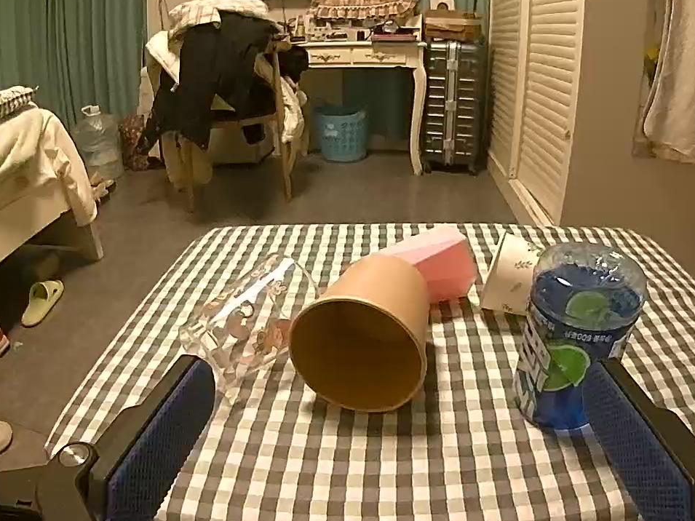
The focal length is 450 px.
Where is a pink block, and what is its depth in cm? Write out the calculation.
Location: (441, 255)
Endpoints: (418, 234), (446, 300)
Size in pixels = sqrt((446 - 418)^2 + (300 - 234)^2) = 72 px
True size: about 6.1 cm
Depth = focal length * true size / size in pixels = 450 * 6.1 / 72 = 38.1 cm
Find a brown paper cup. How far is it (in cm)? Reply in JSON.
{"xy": [356, 343], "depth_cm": 32.6}
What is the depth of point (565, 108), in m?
1.346
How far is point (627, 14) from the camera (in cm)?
100.4
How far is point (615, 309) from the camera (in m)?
0.224
